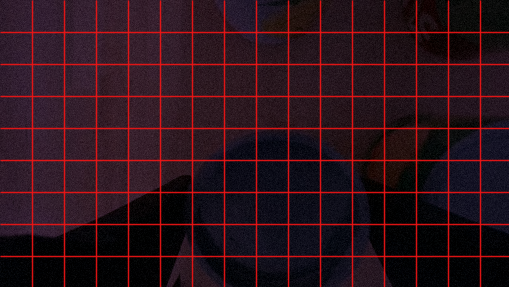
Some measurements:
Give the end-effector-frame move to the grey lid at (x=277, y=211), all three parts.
0.002 m left, 0.003 m down, 0.011 m back
